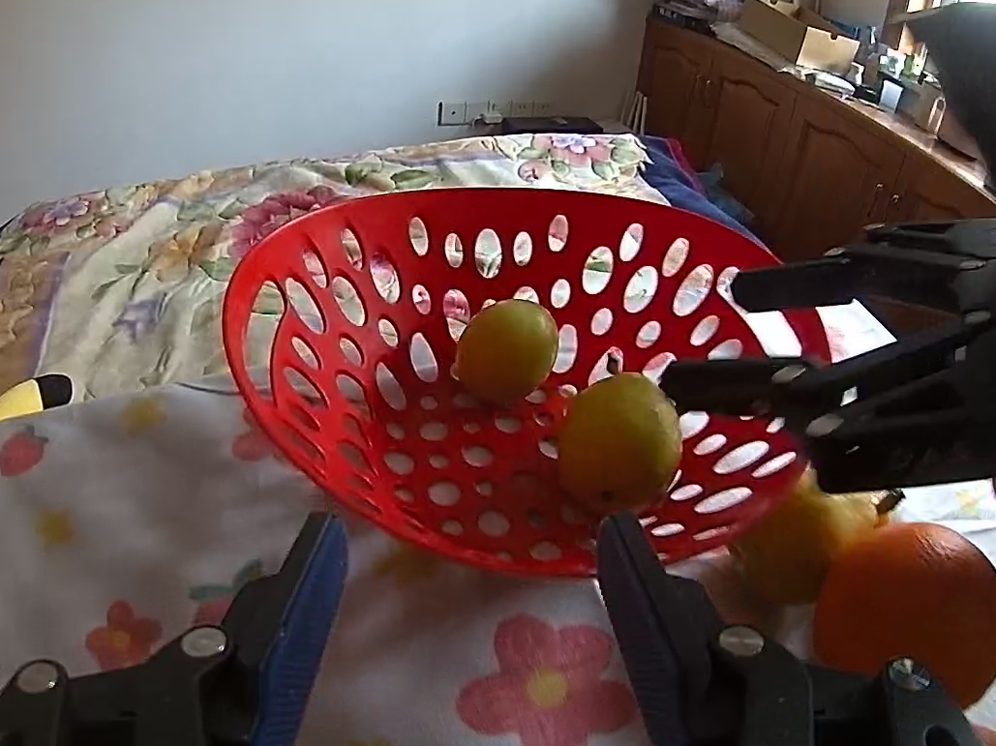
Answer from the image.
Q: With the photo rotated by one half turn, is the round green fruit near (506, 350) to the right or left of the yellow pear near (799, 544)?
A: right
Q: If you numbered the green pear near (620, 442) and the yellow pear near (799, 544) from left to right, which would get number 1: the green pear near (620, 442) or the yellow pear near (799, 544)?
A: the green pear
